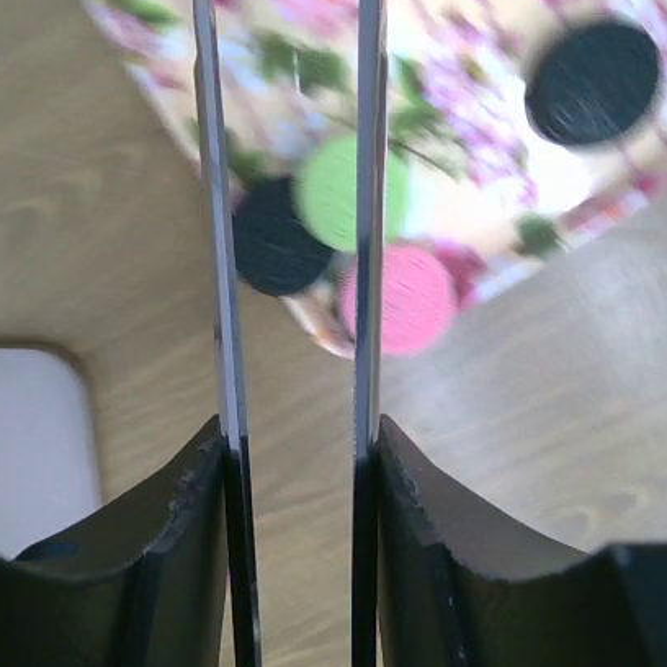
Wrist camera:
(1) How far to the left or right of where the gripper is pointing is the floral tray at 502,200?
Solution: It's 80 millimetres to the right.
(2) Is the gripper's aim off the pink cookie at 419,314 by no more than 49 millimetres? Answer yes or no.
Solution: no
(3) What's the distance from the claw tips to the black cookie at 595,82?
Solution: The fingertips are 178 millimetres from the black cookie at 595,82.
(4) How far ahead of your fingertips is the floral tray, counting only the way the gripper faces?
Solution: 128 millimetres forward.
